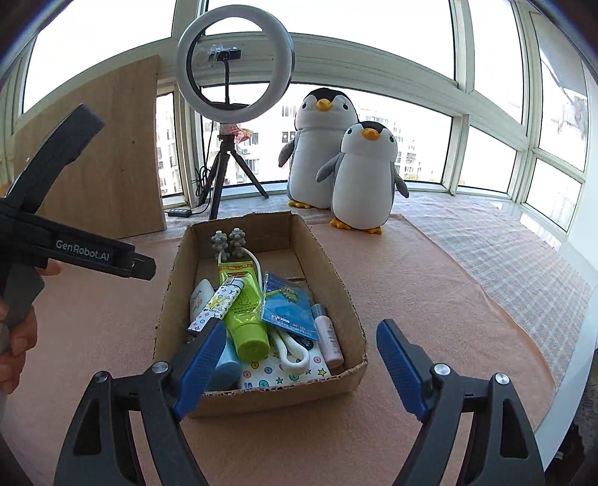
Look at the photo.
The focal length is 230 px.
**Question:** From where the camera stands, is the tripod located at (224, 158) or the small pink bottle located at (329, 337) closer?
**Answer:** small pink bottle

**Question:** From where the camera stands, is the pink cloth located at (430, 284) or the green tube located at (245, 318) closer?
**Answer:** green tube

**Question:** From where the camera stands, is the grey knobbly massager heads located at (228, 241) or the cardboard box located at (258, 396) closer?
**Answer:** cardboard box

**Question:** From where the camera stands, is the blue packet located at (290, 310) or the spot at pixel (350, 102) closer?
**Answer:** blue packet located at (290, 310)

